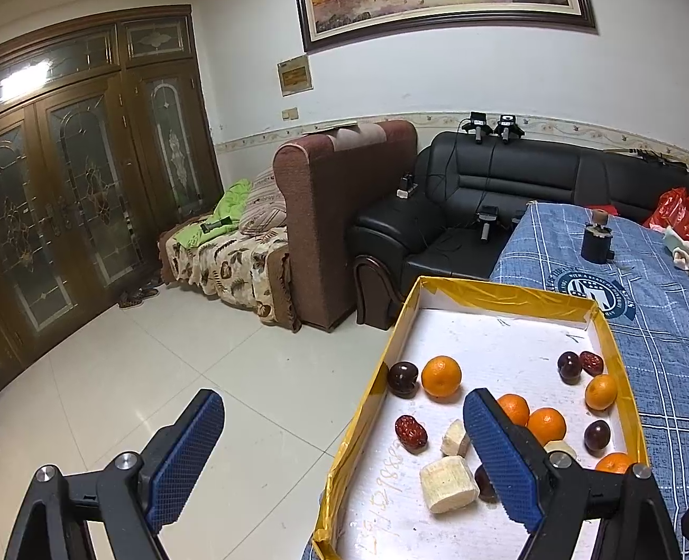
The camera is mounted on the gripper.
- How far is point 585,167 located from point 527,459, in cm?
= 167.3
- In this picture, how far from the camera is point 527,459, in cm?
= 6.5
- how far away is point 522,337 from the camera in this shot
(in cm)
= 31.5
